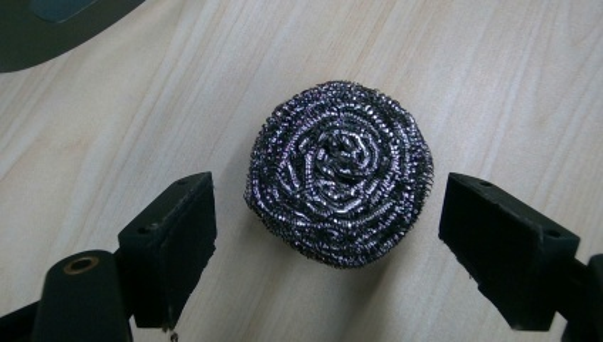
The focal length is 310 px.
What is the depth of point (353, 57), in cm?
13.4
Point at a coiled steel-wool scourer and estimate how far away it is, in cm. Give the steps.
Location: (340, 175)
Edges: (267, 122), (415, 221)
Apparent size = √((415 − 267)² + (221 − 122)²) = 178 px
Actual size ≈ 5.3 cm
Distance = focal length × actual size / apparent size = 310 × 5.3 / 178 = 9.2 cm
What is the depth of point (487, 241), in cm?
7.8
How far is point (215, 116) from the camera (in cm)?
13.0
